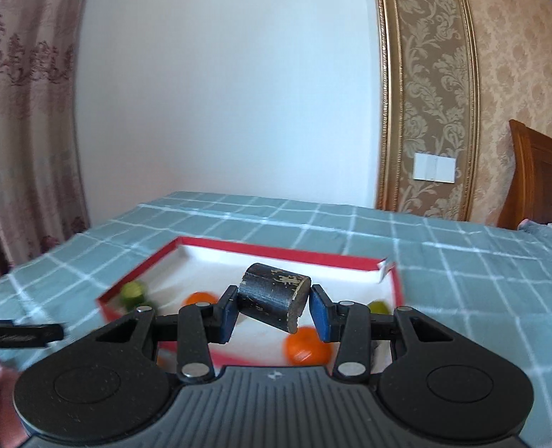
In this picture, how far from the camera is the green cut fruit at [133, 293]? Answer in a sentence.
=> The camera depth at the green cut fruit at [133, 293] is 0.269 m.
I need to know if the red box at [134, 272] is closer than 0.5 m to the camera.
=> yes
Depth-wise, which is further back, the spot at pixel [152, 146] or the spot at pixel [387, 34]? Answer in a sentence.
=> Between the spot at pixel [152, 146] and the spot at pixel [387, 34], the object deeper in the scene is the spot at pixel [152, 146].
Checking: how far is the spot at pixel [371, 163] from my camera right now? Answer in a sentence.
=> The z-distance from the camera to the spot at pixel [371, 163] is 0.886 m.
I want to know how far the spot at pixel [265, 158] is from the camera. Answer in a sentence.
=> The spot at pixel [265, 158] appears at a camera distance of 0.915 m.
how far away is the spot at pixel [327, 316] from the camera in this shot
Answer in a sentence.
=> Seen from the camera, the spot at pixel [327, 316] lies at a depth of 0.097 m.
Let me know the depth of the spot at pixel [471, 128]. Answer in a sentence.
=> The z-distance from the camera to the spot at pixel [471, 128] is 0.725 m.
